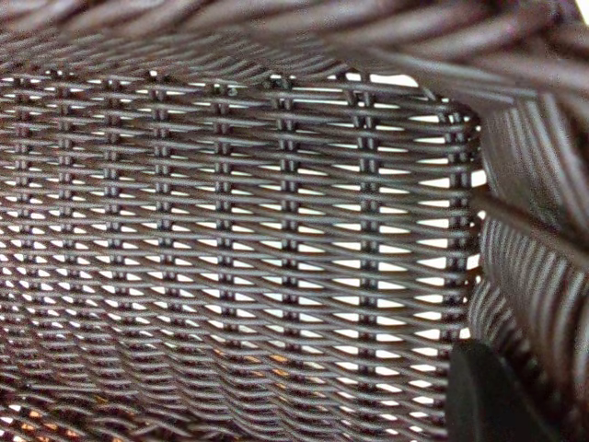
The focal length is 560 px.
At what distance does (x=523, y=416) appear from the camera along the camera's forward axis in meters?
0.092

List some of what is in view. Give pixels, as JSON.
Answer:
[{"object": "black basket", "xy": [231, 229]}]

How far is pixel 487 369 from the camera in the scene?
10.7 centimetres

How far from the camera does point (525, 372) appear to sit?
0.125 metres

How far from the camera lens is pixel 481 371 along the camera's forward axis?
10.6 cm

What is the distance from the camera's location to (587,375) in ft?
0.339
